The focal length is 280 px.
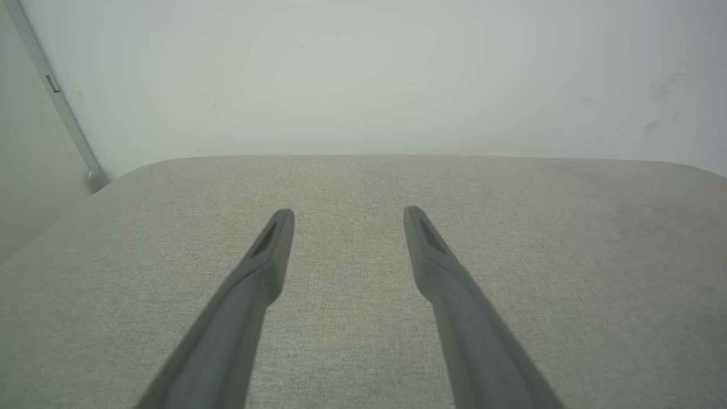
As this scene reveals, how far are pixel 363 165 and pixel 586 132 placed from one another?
0.606 metres

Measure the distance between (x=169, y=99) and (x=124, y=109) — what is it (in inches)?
4.73

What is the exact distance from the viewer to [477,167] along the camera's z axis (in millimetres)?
446

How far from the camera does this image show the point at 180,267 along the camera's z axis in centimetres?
26.0

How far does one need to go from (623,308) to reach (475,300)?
0.860 ft

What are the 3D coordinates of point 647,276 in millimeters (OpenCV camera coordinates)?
(272, 79, 252)

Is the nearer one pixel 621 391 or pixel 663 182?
pixel 621 391

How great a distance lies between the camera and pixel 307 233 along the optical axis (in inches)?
11.85

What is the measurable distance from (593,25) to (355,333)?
2.453 feet

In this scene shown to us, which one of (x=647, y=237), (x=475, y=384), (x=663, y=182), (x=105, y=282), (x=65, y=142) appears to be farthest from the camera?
(x=65, y=142)

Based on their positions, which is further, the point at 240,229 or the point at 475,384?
the point at 240,229

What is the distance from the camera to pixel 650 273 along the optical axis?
0.255 m

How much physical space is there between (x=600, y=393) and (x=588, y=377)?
11 millimetres

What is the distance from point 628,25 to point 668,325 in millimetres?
650

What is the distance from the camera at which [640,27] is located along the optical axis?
1.814 feet

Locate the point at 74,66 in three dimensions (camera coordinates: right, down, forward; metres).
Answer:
(-0.635, -0.284, 0.582)

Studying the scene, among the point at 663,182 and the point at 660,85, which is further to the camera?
the point at 660,85

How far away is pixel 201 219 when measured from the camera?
1.058 ft

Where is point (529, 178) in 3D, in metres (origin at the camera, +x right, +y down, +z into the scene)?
(0.249, -0.025, 0.411)

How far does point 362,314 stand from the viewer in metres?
0.223

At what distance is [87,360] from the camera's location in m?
0.189

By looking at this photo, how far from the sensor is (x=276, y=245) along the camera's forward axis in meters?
0.084

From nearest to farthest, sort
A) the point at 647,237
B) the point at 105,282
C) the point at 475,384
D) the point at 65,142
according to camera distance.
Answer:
the point at 475,384 < the point at 105,282 < the point at 647,237 < the point at 65,142
